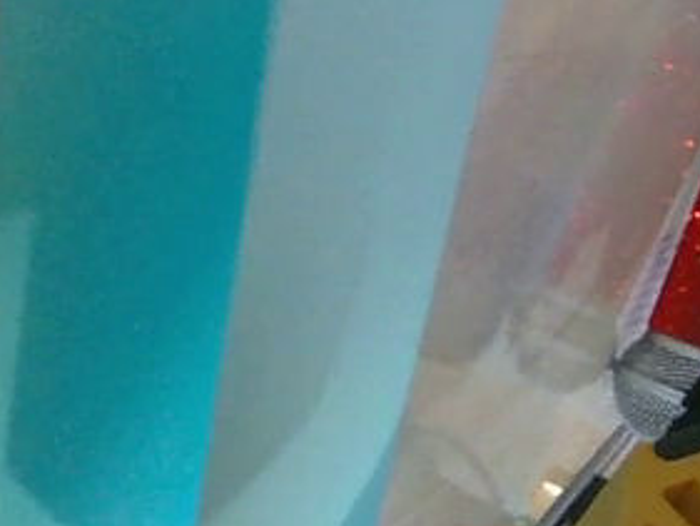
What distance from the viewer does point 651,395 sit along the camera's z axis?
453 mm

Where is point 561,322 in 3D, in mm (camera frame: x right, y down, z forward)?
(69, 20, 338)

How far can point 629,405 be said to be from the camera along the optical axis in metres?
0.462

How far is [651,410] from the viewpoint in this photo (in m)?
0.453

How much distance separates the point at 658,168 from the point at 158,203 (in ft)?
1.028

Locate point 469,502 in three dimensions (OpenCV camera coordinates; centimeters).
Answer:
(3.8, 7.7, 32.9)

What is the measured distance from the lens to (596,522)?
18.5 cm

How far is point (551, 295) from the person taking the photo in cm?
31.1

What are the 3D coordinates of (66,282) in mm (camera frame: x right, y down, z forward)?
(-29, 2, 97)

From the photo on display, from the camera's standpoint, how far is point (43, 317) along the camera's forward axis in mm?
98

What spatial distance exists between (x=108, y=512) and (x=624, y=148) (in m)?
0.248

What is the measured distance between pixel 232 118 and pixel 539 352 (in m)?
0.246

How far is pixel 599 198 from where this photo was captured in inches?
12.36

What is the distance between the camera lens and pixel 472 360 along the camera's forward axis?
263 millimetres

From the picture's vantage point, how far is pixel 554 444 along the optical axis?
426mm

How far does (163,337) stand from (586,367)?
33.8cm
